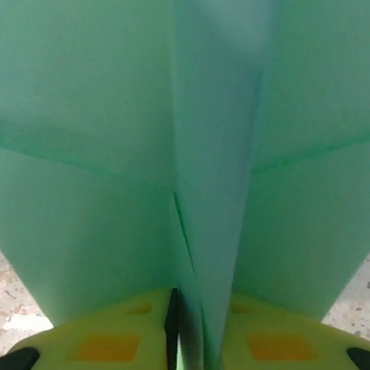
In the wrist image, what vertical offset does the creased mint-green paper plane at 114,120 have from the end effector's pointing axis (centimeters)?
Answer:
4.2 centimetres up
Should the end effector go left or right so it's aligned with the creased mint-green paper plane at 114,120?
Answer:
Left
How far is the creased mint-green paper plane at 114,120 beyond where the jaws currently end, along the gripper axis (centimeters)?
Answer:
About 1.6 centimetres
